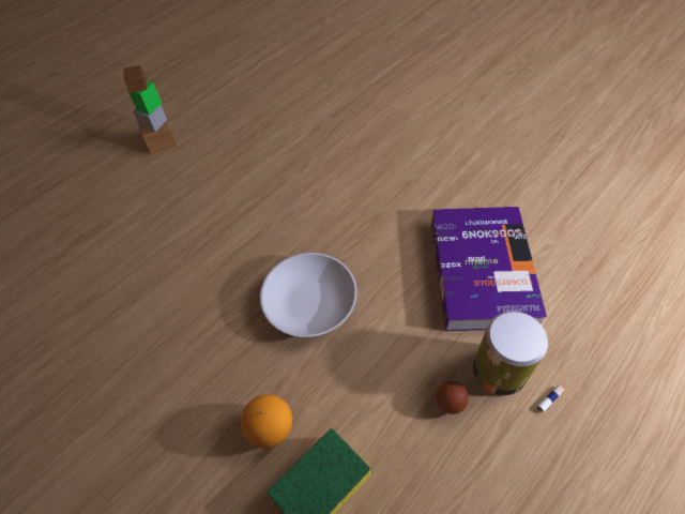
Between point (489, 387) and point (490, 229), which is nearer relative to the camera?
point (489, 387)

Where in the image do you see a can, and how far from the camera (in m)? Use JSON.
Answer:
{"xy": [510, 352], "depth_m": 0.627}

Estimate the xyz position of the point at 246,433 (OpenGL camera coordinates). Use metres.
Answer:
(-0.119, -0.219, -0.651)

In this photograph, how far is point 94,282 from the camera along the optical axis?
844mm

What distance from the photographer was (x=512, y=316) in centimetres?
65.4

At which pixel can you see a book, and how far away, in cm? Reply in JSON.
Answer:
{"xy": [484, 267], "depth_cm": 78.5}

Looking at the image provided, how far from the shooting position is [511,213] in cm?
84.0

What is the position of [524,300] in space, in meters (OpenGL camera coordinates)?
(0.262, -0.062, -0.750)

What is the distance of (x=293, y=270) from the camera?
0.820 metres

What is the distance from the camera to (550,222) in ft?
2.856

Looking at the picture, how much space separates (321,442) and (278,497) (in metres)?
0.079

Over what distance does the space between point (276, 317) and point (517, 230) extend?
39.7 cm

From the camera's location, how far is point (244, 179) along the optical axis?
957 millimetres

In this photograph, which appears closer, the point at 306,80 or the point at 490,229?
the point at 490,229

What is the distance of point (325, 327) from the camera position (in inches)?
30.10

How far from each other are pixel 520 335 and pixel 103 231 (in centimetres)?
69.7

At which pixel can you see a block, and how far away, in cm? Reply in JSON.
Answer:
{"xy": [146, 99], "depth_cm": 91.6}

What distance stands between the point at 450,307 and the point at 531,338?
139 mm

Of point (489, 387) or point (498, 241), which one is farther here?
point (498, 241)

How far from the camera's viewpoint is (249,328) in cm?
78.5
